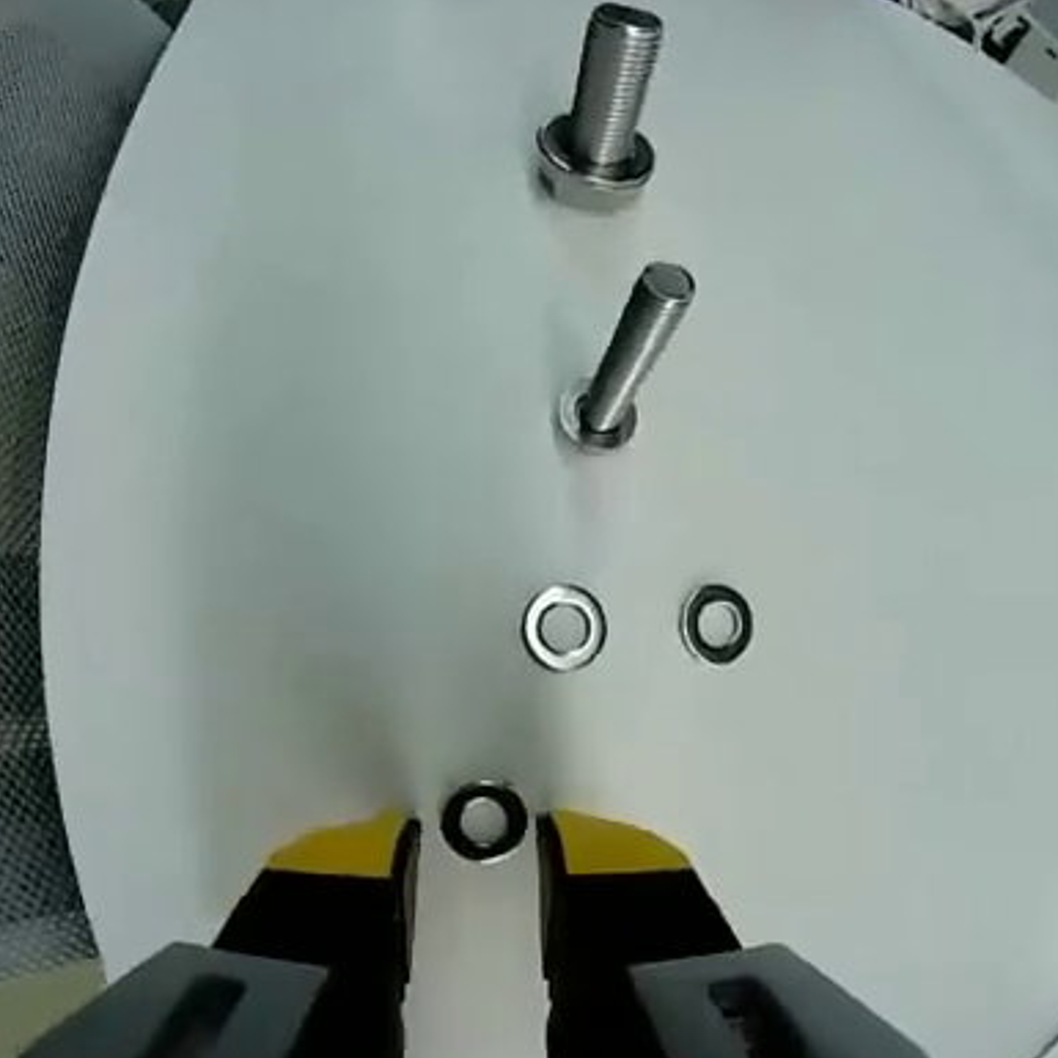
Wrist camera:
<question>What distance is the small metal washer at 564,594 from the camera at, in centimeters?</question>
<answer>About 13.4 centimeters.</answer>
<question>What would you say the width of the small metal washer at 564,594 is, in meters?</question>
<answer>Best guess: 0.020 meters.</answer>
